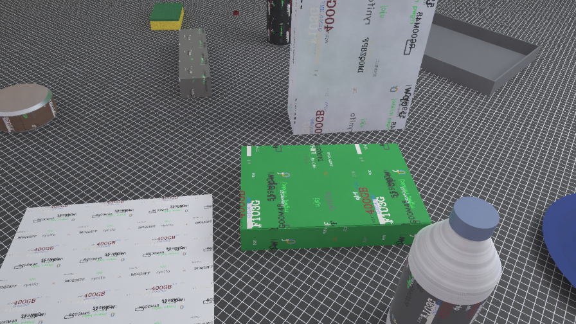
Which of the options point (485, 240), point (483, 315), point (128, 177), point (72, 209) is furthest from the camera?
point (128, 177)

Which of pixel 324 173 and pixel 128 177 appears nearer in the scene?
pixel 324 173

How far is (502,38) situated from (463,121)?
319mm

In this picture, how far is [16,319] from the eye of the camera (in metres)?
0.38

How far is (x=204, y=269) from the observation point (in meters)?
0.43

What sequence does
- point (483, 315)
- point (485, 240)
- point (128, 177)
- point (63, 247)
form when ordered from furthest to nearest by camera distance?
point (128, 177) → point (63, 247) → point (483, 315) → point (485, 240)

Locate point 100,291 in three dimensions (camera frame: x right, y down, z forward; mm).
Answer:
(-180, 125, 409)

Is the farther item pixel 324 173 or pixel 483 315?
pixel 324 173

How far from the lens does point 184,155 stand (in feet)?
1.87

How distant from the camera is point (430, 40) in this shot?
0.88 metres

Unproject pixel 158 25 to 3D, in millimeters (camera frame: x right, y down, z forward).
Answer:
(-265, -279, 869)

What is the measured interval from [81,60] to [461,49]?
0.73 metres

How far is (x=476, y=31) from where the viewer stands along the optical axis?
2.918ft

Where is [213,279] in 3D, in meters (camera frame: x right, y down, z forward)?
(-0.075, 0.117, 0.424)

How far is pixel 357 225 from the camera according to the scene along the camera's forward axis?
1.449 feet

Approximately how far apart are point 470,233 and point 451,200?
251mm

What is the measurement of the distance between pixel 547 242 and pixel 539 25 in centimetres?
71.8

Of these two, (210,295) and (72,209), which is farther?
(72,209)

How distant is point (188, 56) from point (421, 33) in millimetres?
381

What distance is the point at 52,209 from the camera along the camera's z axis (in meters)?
0.49

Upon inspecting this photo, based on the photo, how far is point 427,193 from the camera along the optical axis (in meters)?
0.53

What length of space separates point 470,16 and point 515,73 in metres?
0.29

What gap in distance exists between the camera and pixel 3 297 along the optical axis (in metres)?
0.40
